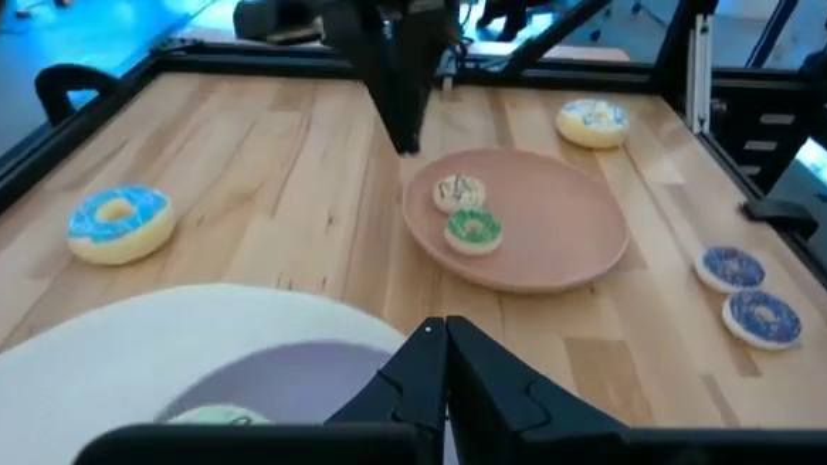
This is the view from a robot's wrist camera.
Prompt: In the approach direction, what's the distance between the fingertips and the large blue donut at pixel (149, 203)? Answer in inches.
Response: 11.1

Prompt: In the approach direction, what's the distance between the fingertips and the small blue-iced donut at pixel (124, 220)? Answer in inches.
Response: 10.3

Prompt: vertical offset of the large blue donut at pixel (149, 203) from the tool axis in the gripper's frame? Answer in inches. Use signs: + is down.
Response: 1.2

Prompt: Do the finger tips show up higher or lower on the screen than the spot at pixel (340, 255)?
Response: Lower.

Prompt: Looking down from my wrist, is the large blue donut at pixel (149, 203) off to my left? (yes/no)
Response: Yes.

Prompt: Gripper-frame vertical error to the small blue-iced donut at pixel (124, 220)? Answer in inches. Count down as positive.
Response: 1.6

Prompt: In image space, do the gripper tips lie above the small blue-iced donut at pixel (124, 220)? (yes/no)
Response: No.

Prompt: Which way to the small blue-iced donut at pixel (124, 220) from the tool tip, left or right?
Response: left

